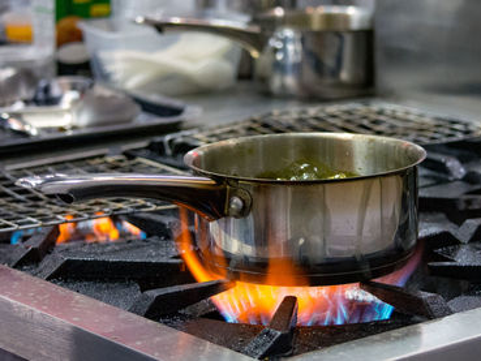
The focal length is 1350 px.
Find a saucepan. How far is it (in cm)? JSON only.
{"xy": [284, 203], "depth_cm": 100.9}
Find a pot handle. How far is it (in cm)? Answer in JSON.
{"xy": [149, 187], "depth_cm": 100.6}
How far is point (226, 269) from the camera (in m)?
1.048
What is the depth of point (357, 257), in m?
1.032
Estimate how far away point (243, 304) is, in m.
1.070
